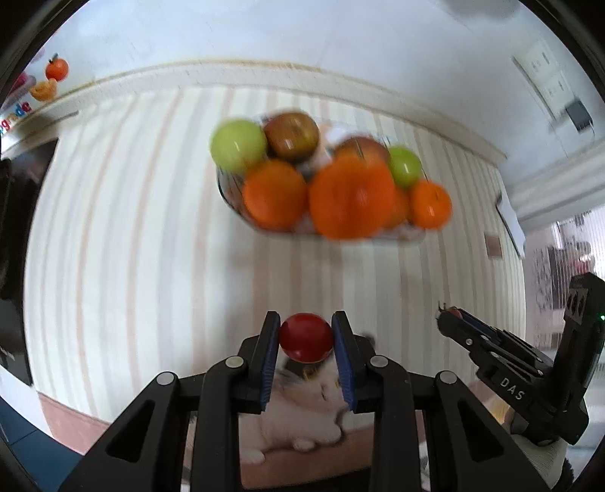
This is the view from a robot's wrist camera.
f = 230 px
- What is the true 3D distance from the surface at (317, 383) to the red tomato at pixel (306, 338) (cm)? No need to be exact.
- Approx. 16 centimeters.
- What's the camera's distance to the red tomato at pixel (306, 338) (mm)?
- Approx. 106 millimeters.
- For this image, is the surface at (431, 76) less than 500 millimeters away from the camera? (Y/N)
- Y.
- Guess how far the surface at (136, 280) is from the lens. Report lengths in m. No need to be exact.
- Approx. 0.20 meters.
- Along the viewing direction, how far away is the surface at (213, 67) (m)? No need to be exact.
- Approx. 0.23 meters.
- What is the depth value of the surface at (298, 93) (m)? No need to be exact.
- Approx. 0.30 meters.
